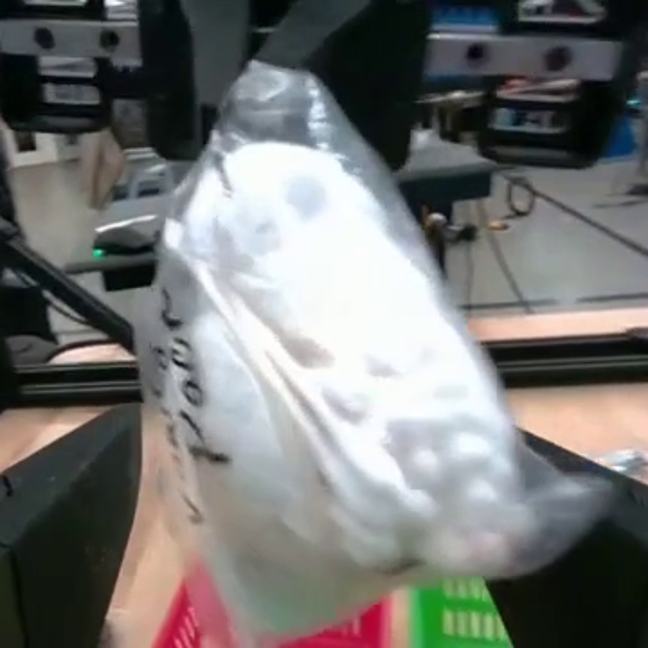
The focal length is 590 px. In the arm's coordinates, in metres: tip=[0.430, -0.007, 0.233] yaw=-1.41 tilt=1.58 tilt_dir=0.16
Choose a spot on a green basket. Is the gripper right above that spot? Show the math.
Green basket: pixel (456, 620)
Going straight down, the gripper lands at: (294, 424)
Offset right in the image: about 0.084 m
Offset up in the image: about 0.152 m (measured in the arm's xy plane; from this camera angle, the point appears below the landing spot)
Image right, in the arm's axes = (cos(yaw), sin(yaw)) = (cos(-1.41), sin(-1.41)) = (0.160, -0.987)
Image up, in the arm's axes = (-sin(yaw), cos(yaw)) = (0.987, 0.160)
Move = offset right * image right + offset up * image up = 0.084 * (0.160, -0.987) + 0.152 * (0.987, 0.160) = (0.163, -0.059) m
Target = tip + move = (0.430, -0.007) + (0.163, -0.059) = (0.593, -0.066) m
Distance to move = sqrt(0.163^2 + (-0.059)^2) = 0.173 m
Lined up (within 0.02 m)? 0.173 >= 0.02, so no
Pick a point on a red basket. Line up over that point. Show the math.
Red basket: pixel (179, 623)
Going straight down, the gripper lands at: (294, 424)
Offset right in the image: about -0.066 m
Offset up in the image: about 0.136 m (measured in the arm's xy plane; from this camera angle, the point appears below the landing spot)
Image right, in the arm's axes = (cos(yaw), sin(yaw)) = (cos(-1.41), sin(-1.41)) = (0.160, -0.987)
Image up, in the arm's axes = (-sin(yaw), cos(yaw)) = (0.987, 0.160)
Move = offset right * image right + offset up * image up = -0.066 * (0.160, -0.987) + 0.136 * (0.987, 0.160) = (0.124, 0.087) m
Target = tip + move = (0.430, -0.007) + (0.124, 0.087) = (0.554, 0.080) m
Distance to move = sqrt(0.124^2 + 0.087^2) = 0.151 m
Already lined up (within 0.02 m)? 0.151 >= 0.02, so no
